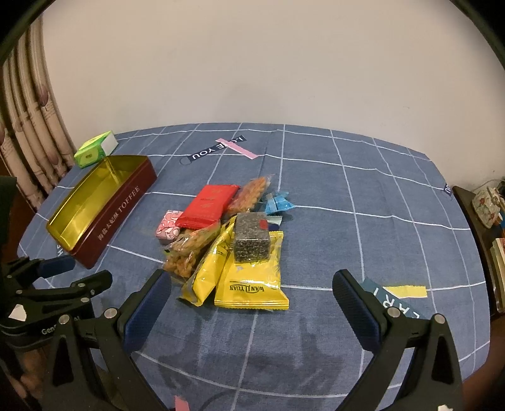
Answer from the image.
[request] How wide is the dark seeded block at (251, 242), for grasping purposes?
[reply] 3.4 centimeters
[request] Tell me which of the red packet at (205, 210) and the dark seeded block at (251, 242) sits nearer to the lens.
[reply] The dark seeded block
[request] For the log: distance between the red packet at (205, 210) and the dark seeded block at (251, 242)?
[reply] 10.1 centimeters
